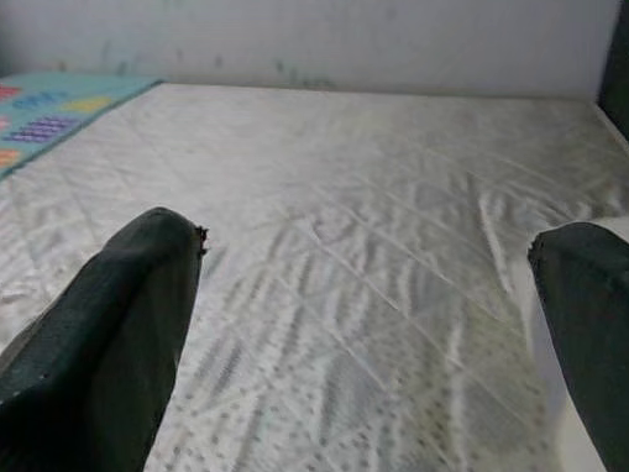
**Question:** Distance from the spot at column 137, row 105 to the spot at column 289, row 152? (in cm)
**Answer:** 51.2 centimetres

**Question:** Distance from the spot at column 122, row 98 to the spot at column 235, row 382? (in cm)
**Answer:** 102.7 centimetres

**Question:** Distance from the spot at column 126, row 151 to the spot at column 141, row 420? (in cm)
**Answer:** 108.2 centimetres

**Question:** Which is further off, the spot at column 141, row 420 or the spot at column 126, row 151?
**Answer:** the spot at column 126, row 151

